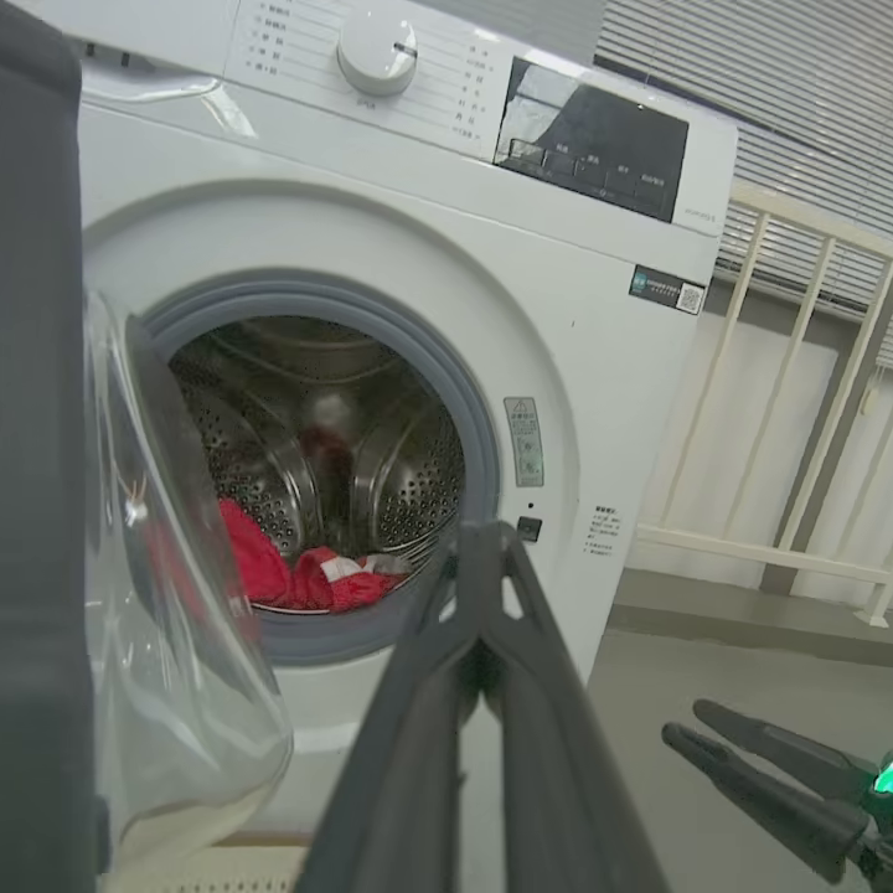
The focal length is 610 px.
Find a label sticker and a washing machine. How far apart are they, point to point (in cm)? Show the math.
Label sticker: pixel (666, 289), depth ≈ 46.7 cm
Washing machine: pixel (385, 243), depth ≈ 44.1 cm
Gap in the image plane ≈ 21.4 cm
Depth gap = 46.7 - 44.1 = 2.6 cm
Total distance = √(gap in the image plane² + depth gap²) = √(21.4² + 2.6²) = 21.6 cm
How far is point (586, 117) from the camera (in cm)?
43.3
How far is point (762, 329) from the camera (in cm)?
142.5
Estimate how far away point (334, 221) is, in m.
0.433
